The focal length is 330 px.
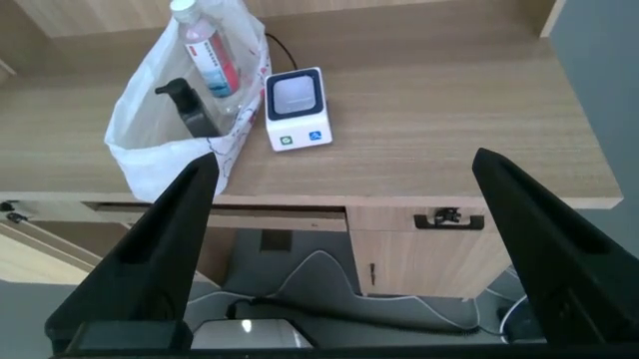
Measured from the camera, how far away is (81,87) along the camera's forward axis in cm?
71.9

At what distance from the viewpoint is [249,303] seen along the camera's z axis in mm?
1110

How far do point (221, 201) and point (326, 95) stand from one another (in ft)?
0.858

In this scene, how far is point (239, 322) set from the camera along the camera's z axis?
2.856 feet

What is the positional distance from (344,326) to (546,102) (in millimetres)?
825

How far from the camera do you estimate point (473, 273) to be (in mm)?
750

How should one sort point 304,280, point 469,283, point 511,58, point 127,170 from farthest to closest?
point 304,280 > point 469,283 > point 511,58 > point 127,170

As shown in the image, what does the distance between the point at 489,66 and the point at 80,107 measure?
2.636 ft

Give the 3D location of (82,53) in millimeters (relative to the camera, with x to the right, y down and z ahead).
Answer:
(-582, -305, 803)

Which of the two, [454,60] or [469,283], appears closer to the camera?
[454,60]

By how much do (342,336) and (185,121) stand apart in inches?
32.69

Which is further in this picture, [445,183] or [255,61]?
[255,61]

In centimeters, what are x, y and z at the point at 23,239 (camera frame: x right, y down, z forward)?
(-74.4, 15.9, 82.0)

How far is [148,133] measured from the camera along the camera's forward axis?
18.47 inches

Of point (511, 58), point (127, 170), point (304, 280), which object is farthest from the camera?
point (304, 280)

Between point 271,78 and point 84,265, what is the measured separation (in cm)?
88.7

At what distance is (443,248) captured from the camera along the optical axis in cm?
64.1

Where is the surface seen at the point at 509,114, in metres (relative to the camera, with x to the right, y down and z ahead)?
(0.298, -0.099, 0.511)

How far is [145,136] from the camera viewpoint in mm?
463

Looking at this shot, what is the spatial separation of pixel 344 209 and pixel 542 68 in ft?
1.361

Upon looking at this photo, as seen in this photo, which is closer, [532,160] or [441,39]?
[532,160]

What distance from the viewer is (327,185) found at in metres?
0.483

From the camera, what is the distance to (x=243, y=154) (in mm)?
540
